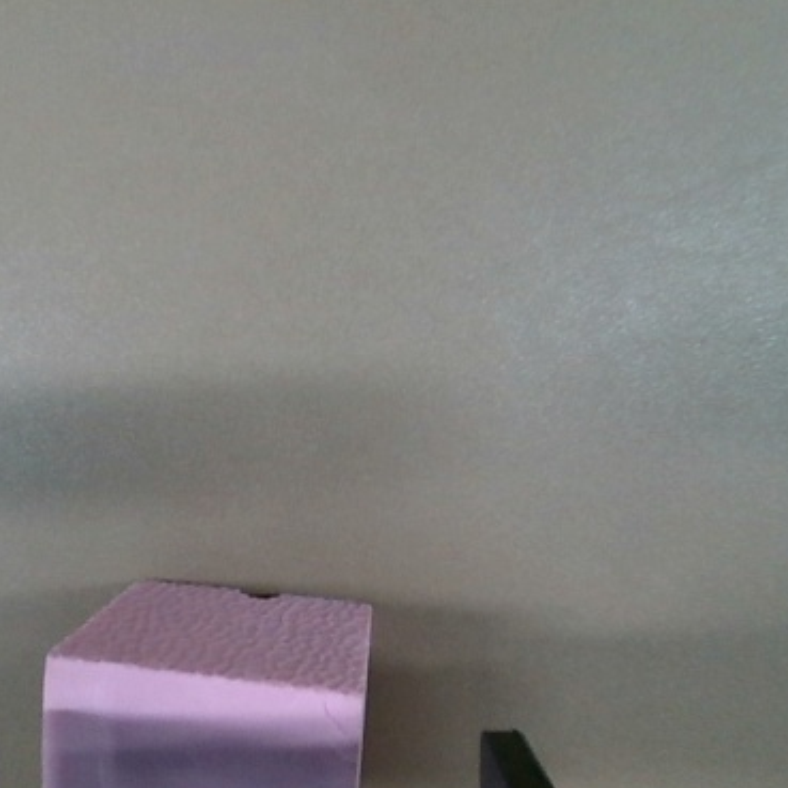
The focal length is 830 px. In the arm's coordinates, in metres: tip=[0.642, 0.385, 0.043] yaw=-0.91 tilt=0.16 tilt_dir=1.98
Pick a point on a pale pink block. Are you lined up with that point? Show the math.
Pale pink block: pixel (216, 771)
Going straight down, the gripper lands at: (241, 744)
Offset right in the image: about 0.000 m
Offset up in the image: about 0.003 m
Image right, in the arm's axes = (cos(yaw), sin(yaw)) = (cos(-0.91), sin(-0.91)) = (0.614, -0.790)
Image up, in the arm's axes = (-sin(yaw), cos(yaw)) = (0.790, 0.614)
Move = offset right * image right + offset up * image up = 0.000 * (0.614, -0.790) + 0.003 * (0.790, 0.614) = (0.002, 0.002) m
Goal = tip + move = (0.642, 0.385) + (0.002, 0.002) = (0.644, 0.387) m
Distance to move = sqrt(0.002^2 + 0.002^2) = 0.003 m
Lined up (within 0.02 m)? 0.003 < 0.02, so yes
